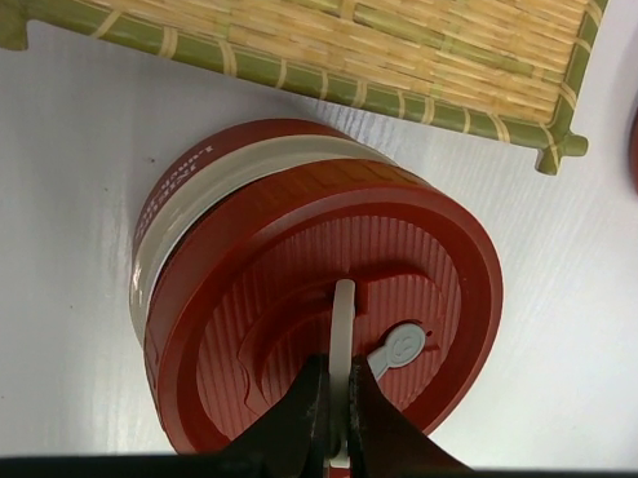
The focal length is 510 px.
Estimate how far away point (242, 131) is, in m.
0.176
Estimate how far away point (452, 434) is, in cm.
33.9
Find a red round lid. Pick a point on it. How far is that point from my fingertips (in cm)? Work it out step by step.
Where the fingertips would meet: pixel (336, 367), depth ≈ 14.9 cm
Red round lid: pixel (242, 300), depth ≈ 13.1 cm
Forward = object depth − fingertip depth = 13.1 − 14.9 = -1.8 cm
Right of the fingertips ≈ -2.5 cm
Down from the fingertips ≈ -2.0 cm
Total distance = √(forward² + right² + down²) = √((-1.8)² + (-2.5)² + (-2.0)²) = 3.7 cm
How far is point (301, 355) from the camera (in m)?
0.144
